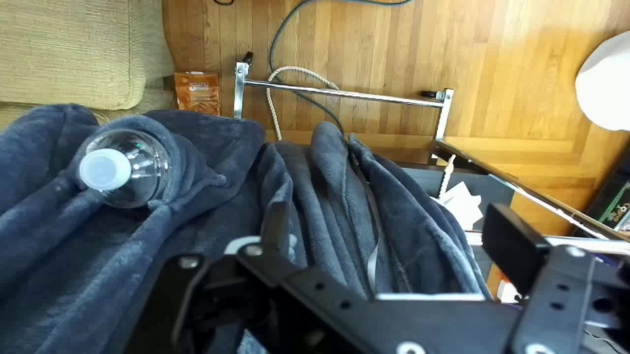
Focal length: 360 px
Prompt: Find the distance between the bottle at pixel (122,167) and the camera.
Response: roughly 25.2 cm

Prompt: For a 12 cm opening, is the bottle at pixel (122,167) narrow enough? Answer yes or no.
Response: yes

